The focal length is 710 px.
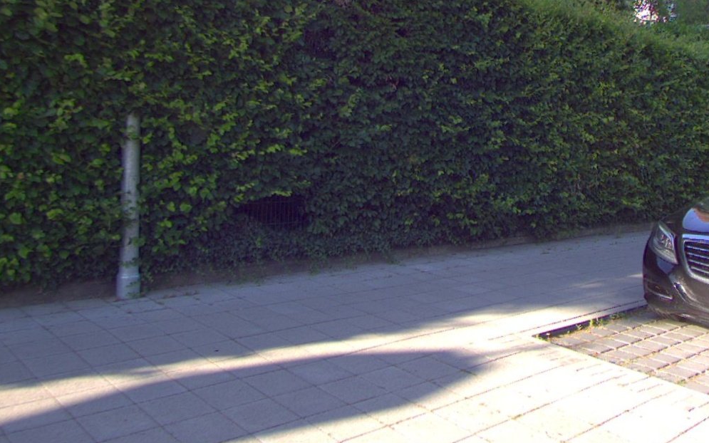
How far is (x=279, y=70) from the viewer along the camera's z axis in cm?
622

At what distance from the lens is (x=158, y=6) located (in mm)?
5425

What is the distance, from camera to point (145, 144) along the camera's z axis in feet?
18.3

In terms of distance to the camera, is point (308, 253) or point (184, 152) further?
point (308, 253)

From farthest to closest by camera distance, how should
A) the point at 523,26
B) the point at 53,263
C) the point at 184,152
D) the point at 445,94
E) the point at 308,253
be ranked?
the point at 523,26, the point at 445,94, the point at 308,253, the point at 184,152, the point at 53,263

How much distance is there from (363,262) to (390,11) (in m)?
2.42

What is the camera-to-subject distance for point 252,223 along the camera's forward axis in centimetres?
652

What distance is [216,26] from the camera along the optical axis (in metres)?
5.71

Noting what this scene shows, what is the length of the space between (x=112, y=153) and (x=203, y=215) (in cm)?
91

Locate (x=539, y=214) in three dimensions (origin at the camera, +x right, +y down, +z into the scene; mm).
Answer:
(2390, -94, 9106)

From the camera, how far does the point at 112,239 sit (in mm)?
5533

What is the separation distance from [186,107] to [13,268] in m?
1.71

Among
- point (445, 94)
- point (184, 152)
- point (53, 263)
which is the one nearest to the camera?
point (53, 263)

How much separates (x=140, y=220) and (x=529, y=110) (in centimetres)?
477

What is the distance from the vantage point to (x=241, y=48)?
5887 millimetres

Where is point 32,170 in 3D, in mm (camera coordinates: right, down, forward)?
(-2284, -352, 5048)

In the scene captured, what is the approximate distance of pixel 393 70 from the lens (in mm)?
6965

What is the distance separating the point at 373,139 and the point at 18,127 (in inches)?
128

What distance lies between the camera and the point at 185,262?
5996 millimetres

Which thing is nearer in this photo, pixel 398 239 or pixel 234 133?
pixel 234 133

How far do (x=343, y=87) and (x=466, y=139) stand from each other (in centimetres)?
177

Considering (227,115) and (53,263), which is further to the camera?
(227,115)

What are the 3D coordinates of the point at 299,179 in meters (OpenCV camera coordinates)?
(-0.50, -0.38, 6.53)
